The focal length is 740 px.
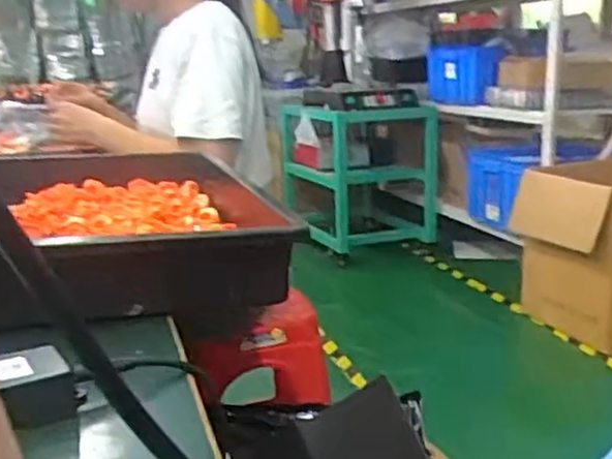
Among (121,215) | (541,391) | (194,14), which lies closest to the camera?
(121,215)

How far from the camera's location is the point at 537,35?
2.74 meters

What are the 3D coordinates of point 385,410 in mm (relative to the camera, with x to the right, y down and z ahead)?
(129, 296, 1209)

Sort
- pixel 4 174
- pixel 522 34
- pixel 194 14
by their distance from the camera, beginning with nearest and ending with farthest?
pixel 4 174
pixel 194 14
pixel 522 34

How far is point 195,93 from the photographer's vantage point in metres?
1.19

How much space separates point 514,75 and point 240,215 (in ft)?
6.50

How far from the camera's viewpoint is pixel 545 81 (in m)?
2.67

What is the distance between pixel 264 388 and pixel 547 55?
1.67 metres

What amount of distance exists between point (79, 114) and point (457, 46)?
1903mm

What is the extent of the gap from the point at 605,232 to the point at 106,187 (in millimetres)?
1684

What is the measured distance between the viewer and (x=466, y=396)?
234.3 cm

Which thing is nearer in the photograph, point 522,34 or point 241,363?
point 241,363

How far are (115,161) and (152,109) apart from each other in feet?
0.77

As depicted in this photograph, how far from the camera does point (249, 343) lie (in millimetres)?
1416

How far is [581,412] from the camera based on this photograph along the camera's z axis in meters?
2.27

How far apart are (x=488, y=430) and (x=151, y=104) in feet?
5.12

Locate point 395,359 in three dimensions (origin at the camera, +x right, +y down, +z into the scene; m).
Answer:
(0.287, 0.417, 2.381)

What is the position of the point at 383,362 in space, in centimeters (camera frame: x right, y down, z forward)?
(24.7, 42.6, 237.7)

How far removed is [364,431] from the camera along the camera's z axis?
119.9 centimetres

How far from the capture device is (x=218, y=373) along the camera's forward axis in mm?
1406

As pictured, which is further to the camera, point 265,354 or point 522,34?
point 522,34

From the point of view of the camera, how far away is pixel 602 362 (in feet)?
7.62

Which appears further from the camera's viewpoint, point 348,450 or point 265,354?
point 265,354
